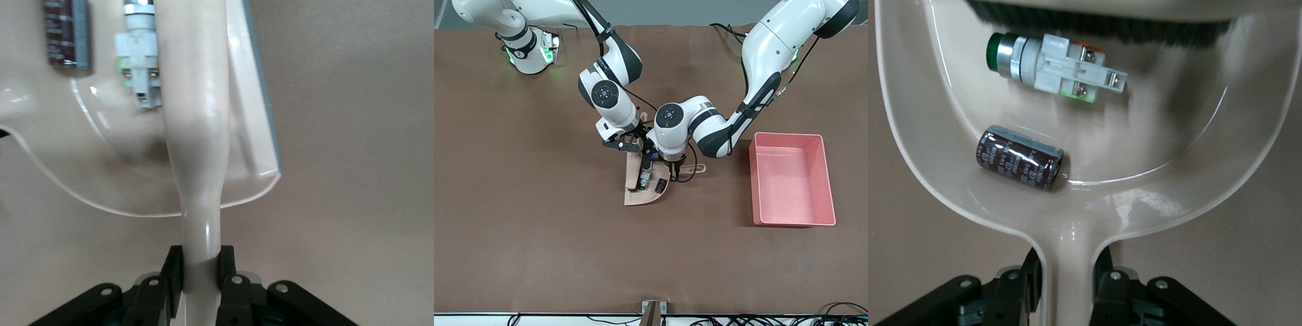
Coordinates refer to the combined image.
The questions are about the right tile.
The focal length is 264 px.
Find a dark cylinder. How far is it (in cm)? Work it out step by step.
Pixel: (1020, 158)
Edge pixels: (978, 142), (1057, 172)
Span in the image = √((1057 - 978)² + (172 - 142)²) = 85 px
Actual span ≈ 5.8 cm
Depth = focal length × actual span / span in the image = 264 × 5.8 / 85 = 18.0 cm
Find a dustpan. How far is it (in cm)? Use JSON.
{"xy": [1153, 156], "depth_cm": 19.7}
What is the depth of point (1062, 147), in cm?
20.2
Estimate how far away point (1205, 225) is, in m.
0.20
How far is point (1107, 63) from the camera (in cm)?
19.0
